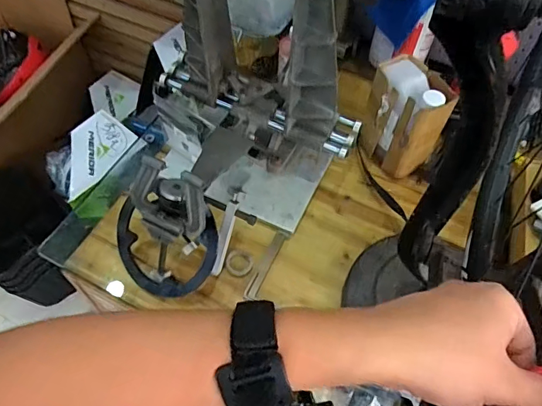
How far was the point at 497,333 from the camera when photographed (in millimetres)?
244

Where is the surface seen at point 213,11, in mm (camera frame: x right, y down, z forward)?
(-86, -288, 659)

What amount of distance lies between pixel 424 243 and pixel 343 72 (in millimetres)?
625

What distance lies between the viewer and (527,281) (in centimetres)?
44.9

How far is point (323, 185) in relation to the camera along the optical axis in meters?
0.827

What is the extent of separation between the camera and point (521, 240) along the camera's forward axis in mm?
458

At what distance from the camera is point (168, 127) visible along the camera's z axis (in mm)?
819

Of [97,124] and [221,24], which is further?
[97,124]

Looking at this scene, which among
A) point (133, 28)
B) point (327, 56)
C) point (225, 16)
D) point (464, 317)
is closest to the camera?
point (464, 317)

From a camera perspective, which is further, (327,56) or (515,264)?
(327,56)

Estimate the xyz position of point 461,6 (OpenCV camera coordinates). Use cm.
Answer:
(12.0, -12.4, 27.6)

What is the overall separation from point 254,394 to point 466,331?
11.9cm

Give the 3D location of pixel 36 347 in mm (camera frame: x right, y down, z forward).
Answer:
(-124, 76, 231)

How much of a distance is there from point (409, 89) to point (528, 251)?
36.6 centimetres

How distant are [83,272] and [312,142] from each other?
1.457 feet

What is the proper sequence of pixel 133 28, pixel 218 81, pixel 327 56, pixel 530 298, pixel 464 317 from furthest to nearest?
pixel 133 28
pixel 218 81
pixel 327 56
pixel 530 298
pixel 464 317

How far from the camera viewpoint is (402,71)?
748 mm

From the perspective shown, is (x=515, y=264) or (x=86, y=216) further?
(x=86, y=216)

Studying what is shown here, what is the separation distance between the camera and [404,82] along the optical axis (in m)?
0.734

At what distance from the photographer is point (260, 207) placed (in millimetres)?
776

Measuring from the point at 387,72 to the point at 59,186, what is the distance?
1060 mm

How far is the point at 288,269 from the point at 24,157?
46.36 inches

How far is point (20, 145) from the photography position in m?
1.459
